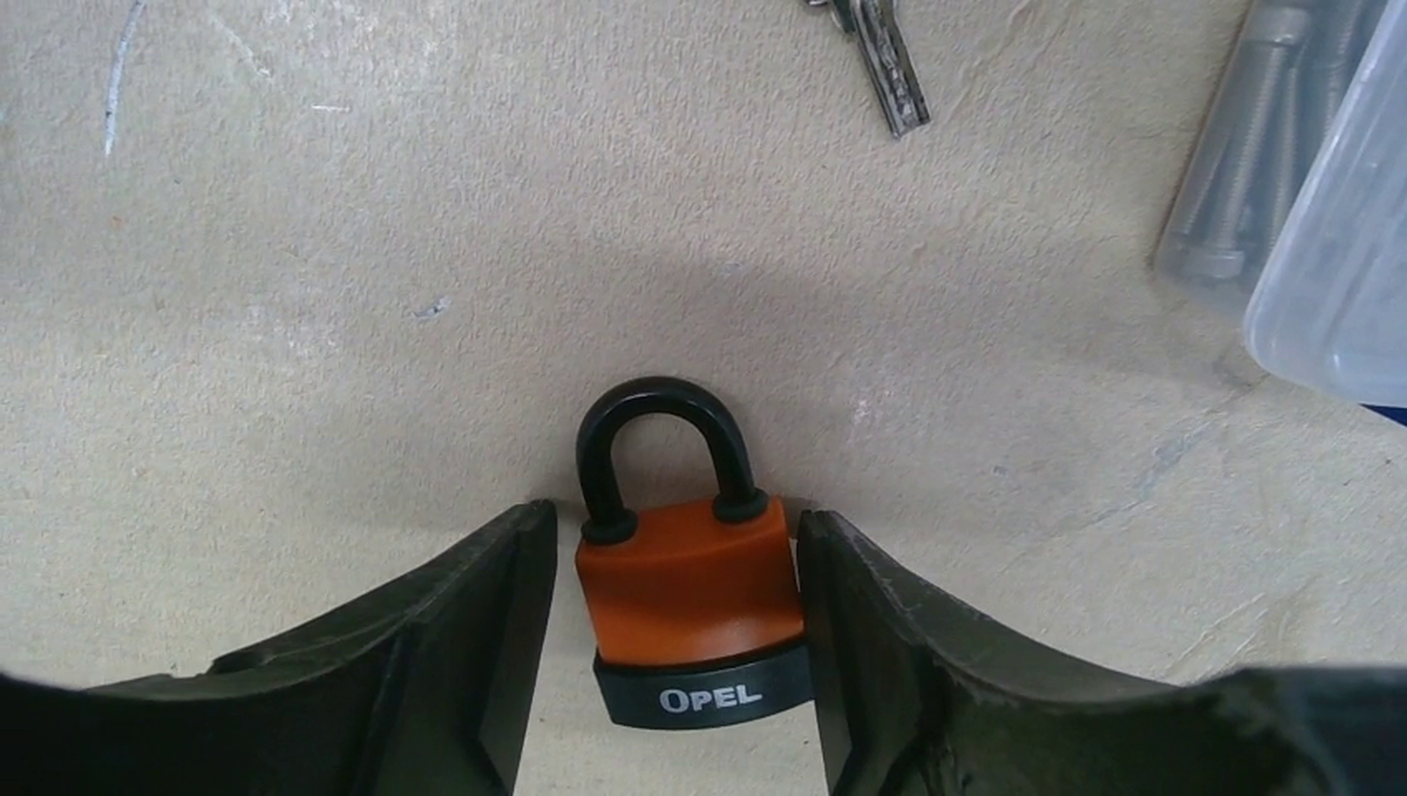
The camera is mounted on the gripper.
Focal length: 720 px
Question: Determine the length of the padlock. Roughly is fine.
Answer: It's 7 cm long.

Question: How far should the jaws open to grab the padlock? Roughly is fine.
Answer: I'd put it at 4 cm.

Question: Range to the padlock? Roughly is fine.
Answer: Its depth is about 13 cm.

